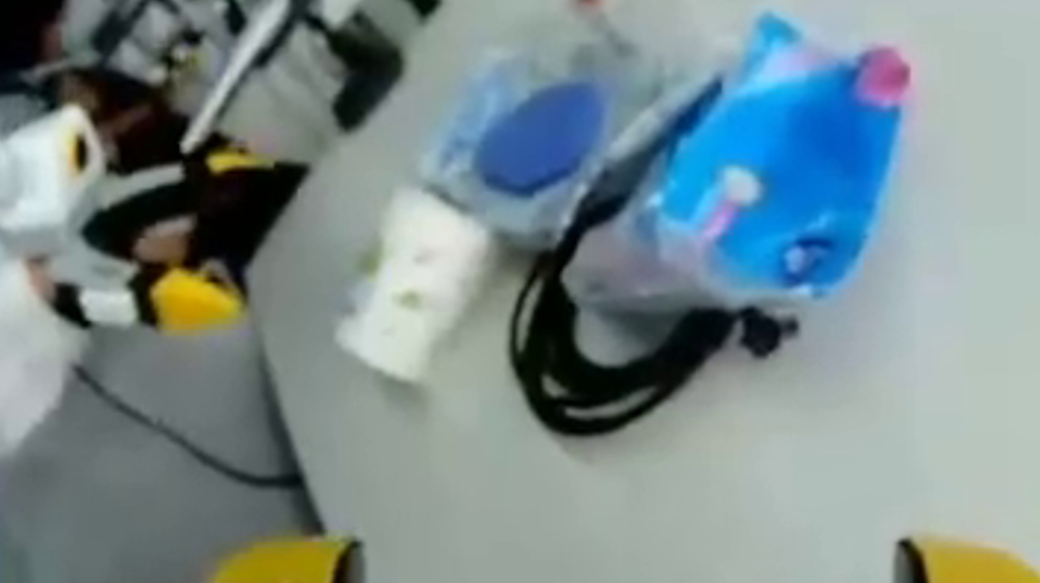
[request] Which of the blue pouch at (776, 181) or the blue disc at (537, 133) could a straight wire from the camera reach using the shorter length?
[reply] the blue pouch
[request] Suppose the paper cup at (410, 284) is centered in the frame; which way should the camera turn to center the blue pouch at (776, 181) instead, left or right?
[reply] right
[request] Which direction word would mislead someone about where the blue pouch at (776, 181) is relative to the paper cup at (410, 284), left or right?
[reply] left
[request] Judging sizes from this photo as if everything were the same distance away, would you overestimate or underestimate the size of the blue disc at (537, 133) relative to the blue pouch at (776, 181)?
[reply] underestimate
